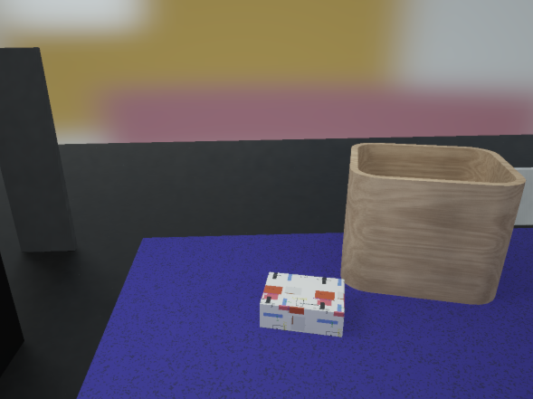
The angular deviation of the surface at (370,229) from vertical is 0°.
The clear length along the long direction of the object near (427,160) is 15.4 cm.
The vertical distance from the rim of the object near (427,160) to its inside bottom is 12.7 cm.
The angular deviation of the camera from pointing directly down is 69°.
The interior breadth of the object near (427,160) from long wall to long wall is 13.5 cm.
